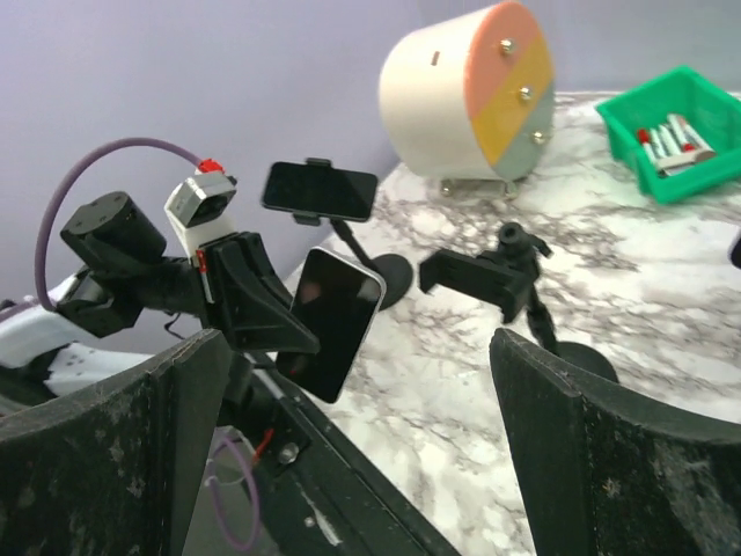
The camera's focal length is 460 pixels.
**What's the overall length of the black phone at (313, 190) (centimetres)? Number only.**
14.2

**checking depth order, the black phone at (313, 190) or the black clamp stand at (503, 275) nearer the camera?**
black clamp stand

